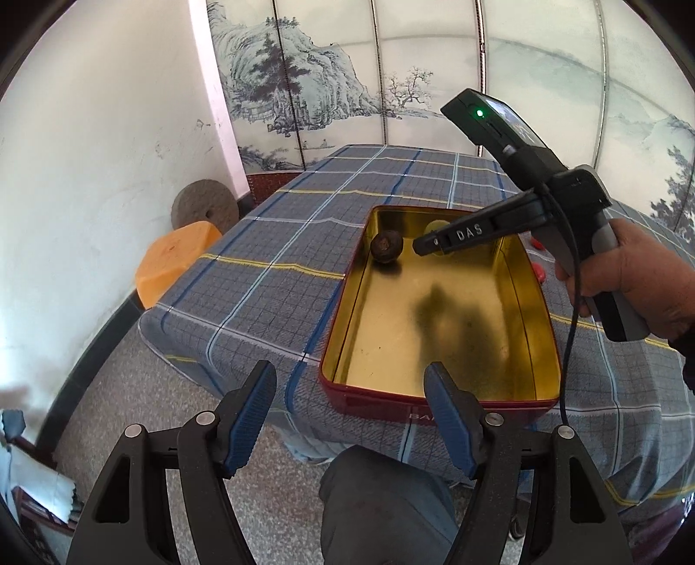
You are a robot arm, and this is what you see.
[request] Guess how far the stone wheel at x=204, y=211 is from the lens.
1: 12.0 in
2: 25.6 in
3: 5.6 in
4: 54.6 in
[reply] 4
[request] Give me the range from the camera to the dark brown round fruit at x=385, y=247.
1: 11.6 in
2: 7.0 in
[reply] 1
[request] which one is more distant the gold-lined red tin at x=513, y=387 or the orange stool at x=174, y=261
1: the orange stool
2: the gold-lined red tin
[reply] 1
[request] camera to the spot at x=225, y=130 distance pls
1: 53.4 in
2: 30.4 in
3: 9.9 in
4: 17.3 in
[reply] 1
